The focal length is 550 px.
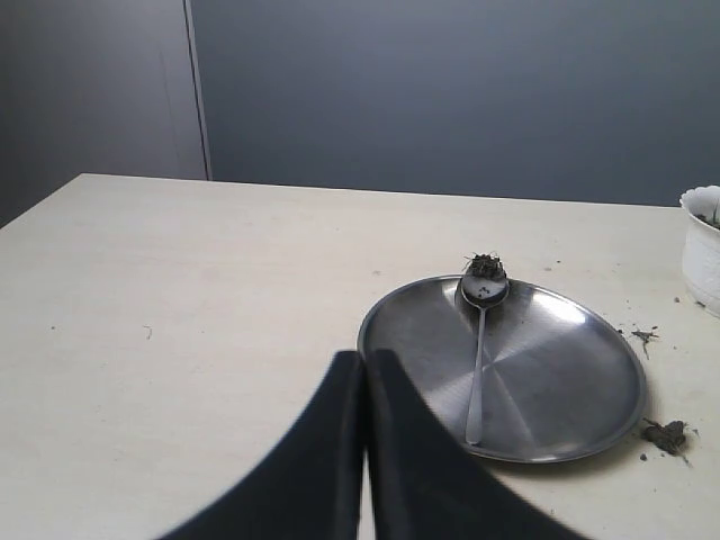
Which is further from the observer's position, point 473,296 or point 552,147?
point 552,147

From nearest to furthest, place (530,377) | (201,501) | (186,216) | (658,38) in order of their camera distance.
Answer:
(201,501) < (530,377) < (186,216) < (658,38)

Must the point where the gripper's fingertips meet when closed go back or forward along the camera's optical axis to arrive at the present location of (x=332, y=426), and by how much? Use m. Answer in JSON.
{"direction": "back", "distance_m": 0.035}

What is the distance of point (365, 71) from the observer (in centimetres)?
93.3

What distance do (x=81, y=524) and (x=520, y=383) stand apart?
0.933 ft

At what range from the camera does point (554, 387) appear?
0.392 meters

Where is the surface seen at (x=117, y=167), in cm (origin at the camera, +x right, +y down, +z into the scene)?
(-47.2, -15.3, 109.5)

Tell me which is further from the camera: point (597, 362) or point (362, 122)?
point (362, 122)

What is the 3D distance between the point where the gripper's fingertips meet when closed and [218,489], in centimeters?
23.8

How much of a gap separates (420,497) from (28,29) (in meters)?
1.164

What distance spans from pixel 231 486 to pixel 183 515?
2.8 centimetres

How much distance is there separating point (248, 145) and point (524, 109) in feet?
1.618

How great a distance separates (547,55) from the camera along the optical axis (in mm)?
888

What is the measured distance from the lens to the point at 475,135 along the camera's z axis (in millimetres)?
960

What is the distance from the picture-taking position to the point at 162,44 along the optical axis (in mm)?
962

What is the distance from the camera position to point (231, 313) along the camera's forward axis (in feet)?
1.523

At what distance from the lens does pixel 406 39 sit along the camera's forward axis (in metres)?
0.903

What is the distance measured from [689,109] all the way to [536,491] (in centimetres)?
80.7

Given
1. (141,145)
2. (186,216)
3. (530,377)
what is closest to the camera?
(530,377)

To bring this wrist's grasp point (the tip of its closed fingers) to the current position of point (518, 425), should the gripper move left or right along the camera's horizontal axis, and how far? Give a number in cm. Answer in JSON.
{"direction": "right", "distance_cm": 10.2}

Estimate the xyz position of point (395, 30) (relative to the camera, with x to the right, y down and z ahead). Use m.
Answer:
(0.061, -0.346, 0.898)

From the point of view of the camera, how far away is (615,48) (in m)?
0.873

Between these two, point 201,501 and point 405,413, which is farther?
point 201,501

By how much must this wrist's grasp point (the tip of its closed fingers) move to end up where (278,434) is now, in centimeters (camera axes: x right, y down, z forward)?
(-5.2, 8.9, 23.3)

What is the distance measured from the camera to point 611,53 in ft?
2.875

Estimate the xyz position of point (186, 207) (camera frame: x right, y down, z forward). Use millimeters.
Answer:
(-199, -43, 642)

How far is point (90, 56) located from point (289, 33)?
369 mm
